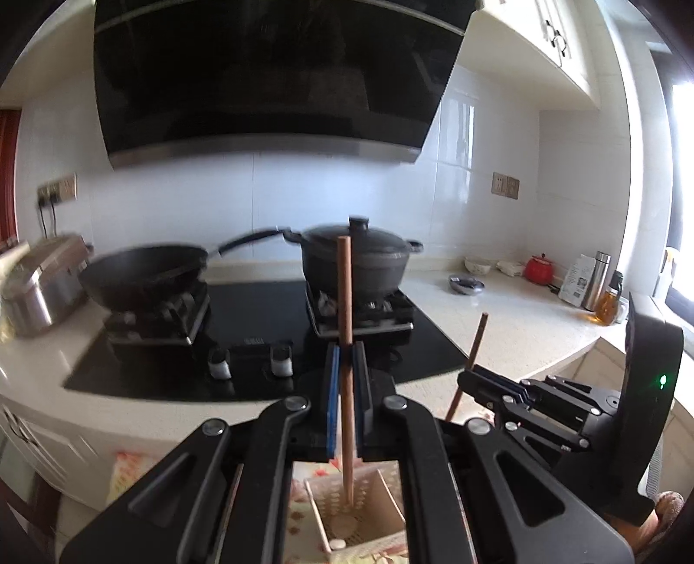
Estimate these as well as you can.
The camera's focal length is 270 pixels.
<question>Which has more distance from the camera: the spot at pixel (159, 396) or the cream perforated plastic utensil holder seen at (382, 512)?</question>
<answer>My answer is the spot at pixel (159, 396).</answer>
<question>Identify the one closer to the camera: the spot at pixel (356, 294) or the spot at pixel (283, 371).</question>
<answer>Should be the spot at pixel (283, 371).</answer>
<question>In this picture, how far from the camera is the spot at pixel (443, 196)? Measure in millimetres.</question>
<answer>Approximately 883 millimeters.</answer>
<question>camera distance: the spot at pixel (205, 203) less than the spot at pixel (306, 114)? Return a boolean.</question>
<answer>False</answer>
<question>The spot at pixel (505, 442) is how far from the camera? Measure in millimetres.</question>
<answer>About 54 millimeters from the camera.</answer>
